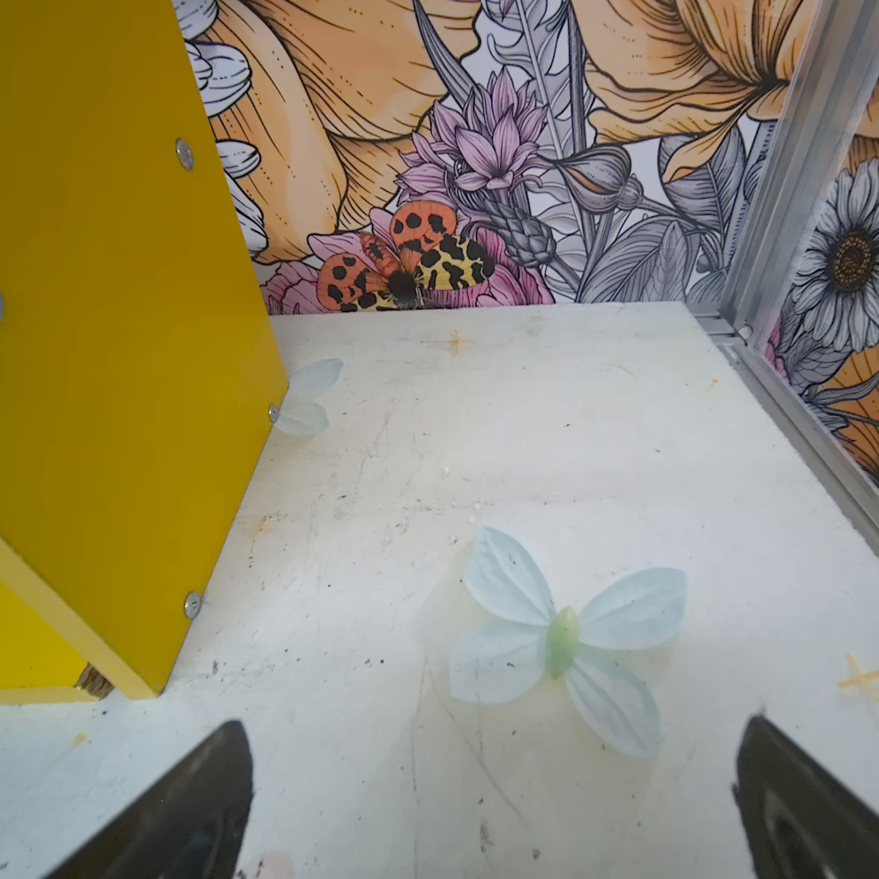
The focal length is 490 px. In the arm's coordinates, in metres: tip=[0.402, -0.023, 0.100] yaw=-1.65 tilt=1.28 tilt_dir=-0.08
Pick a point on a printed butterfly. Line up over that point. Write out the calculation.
Printed butterfly: pixel (563, 639)
Spot straight below the gripper: (487, 862)
Error right in the image ≈ 0.033 m
Error up in the image ≈ 0.073 m
Image right, in the arm's axes = (cos(yaw), sin(yaw)) = (cos(-1.65), sin(-1.65)) = (-0.079, -0.997)
Image up, in the arm's axes = (-sin(yaw), cos(yaw)) = (0.997, -0.079)
Move = error right × image right + error up × image up = 0.033 × (-0.079, -0.997) + 0.073 × (0.997, -0.079) = (0.070, -0.039) m
Target = tip + move = (0.402, -0.023) + (0.070, -0.039) = (0.472, -0.062) m
Length of the move = √(0.070² + (-0.039)²) = 0.080 m
Lined up already (within 0.02 m)? 0.080 ≥ 0.02, so no
